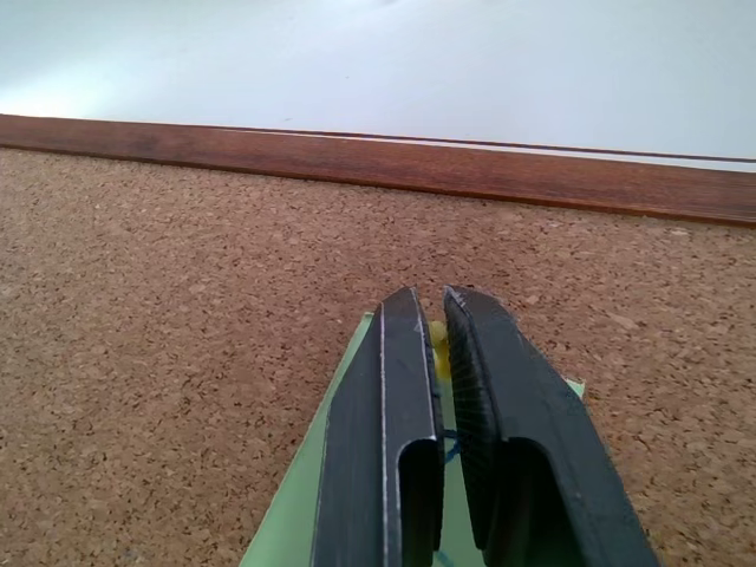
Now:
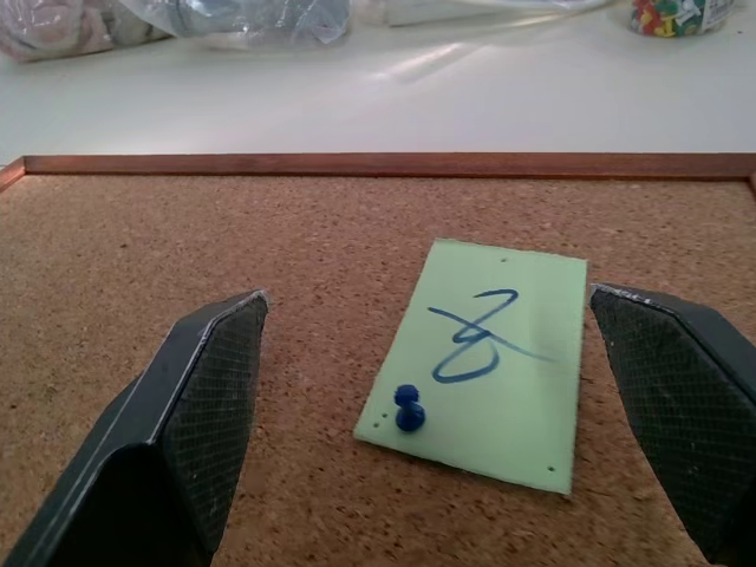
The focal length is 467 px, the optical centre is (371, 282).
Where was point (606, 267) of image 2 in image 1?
[609, 399]
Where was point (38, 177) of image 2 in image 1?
out of view
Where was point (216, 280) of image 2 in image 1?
[67, 349]
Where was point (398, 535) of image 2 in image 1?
out of view
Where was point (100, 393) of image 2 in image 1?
out of view
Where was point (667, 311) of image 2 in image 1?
on the gripper
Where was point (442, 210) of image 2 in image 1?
[383, 254]
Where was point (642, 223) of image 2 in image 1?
[679, 312]
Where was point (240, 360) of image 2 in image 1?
on the gripper
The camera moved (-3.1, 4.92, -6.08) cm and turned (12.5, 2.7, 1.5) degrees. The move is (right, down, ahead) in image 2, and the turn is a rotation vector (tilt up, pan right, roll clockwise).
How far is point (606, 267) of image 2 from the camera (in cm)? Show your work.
In image 1: (609, 399)
Lens distortion: small
Corrected for the turn = (609, 399) rotated by (-12.5, -2.7, -1.5) degrees = (604, 504)
Parallax in y = 504 - 267 = 237 px
Pixels from centre = 504 - 282 = 222 px
Depth = (focal length · move down - pixels from centre · move ahead) / parallax = (467 · 4.92 - 222 · (-6.08)) / 237 = (2297.64 - (-1349.76)) / 237 = 3647.4 / 237 = 15.4 cm
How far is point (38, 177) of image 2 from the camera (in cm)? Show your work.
In image 1: out of view, so can't triangulate
Depth by eye ≈ 26.9 cm
